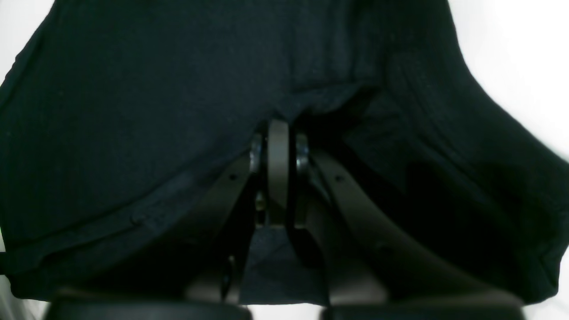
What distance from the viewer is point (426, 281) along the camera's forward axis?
49 mm

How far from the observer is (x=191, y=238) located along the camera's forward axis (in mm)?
60

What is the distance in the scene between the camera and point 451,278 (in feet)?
0.163

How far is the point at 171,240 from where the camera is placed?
0.196ft

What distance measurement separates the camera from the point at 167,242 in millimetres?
59
